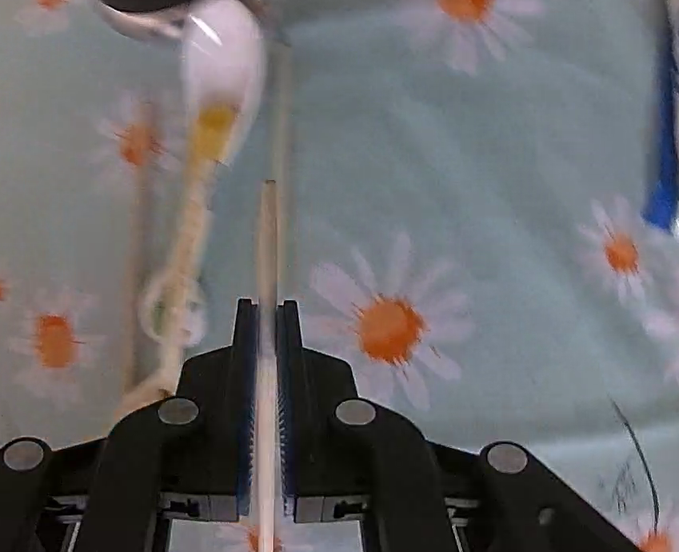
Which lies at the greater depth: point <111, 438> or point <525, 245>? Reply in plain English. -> I'd go with point <525, 245>.
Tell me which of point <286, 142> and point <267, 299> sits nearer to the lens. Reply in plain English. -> It looks like point <267, 299> is nearer.
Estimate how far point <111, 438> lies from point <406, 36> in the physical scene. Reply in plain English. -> I get 16.7 centimeters.
